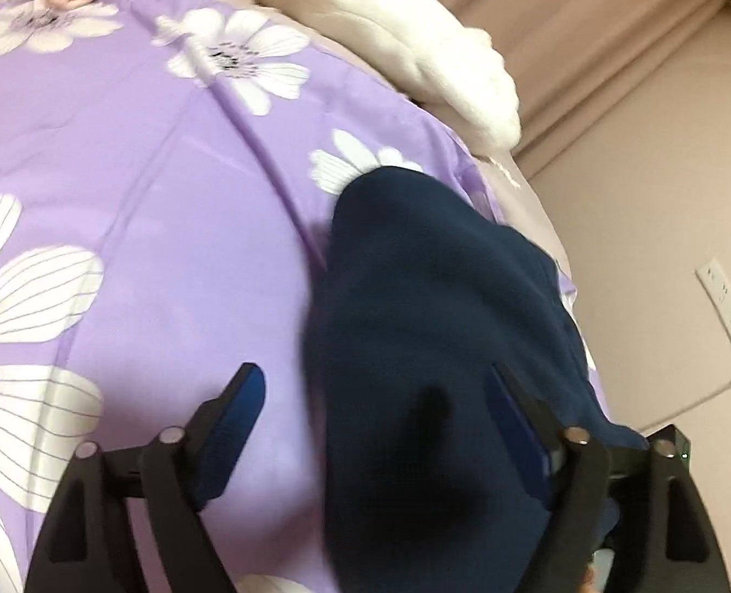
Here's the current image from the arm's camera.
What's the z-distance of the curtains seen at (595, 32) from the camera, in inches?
Looks like 30.3 inches.
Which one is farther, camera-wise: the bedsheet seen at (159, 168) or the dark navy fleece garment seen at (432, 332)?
Looks like the bedsheet.
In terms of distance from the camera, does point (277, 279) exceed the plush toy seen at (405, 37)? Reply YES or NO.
NO
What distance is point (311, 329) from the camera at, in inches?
About 8.4 inches.
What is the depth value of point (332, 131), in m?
Roughly 0.374 meters from the viewpoint.
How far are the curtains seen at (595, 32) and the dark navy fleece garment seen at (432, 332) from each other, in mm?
About 1515 millimeters, straight-line.
